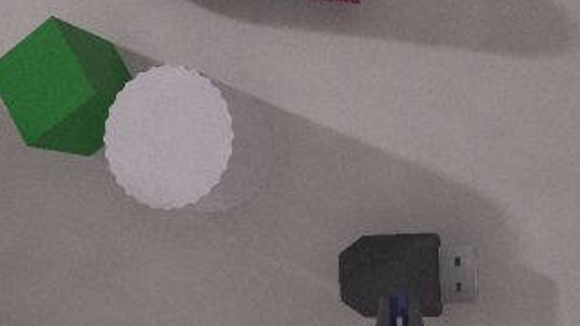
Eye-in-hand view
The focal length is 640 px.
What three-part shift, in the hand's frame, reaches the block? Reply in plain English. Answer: About 85 millimeters to the left, 31 millimeters up and 47 millimeters forward.
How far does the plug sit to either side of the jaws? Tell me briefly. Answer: Just about 2 millimeters to the right.
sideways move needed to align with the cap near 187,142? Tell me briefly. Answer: About 50 millimeters to the left.
